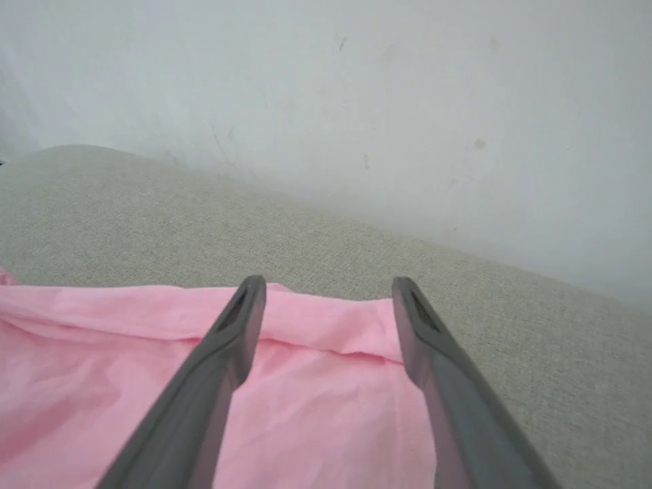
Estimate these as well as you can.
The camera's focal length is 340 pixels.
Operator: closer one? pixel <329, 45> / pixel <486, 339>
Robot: pixel <486, 339>
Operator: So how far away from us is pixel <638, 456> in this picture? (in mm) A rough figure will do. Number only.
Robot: 125
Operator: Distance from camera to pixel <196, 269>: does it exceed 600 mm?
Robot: no
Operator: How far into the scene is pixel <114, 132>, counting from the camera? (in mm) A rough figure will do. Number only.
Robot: 704
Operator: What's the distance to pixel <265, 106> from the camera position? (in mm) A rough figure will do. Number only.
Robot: 463
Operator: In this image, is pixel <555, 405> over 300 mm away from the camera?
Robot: no
